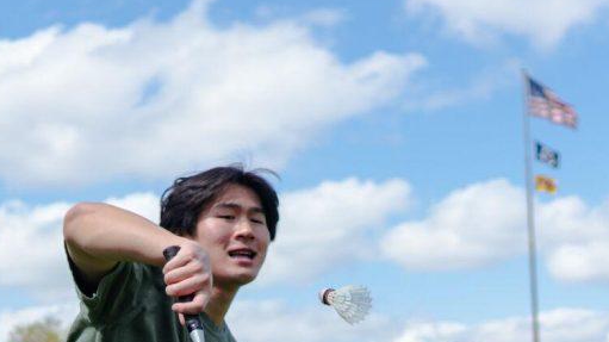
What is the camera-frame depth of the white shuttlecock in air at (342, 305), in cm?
443.0
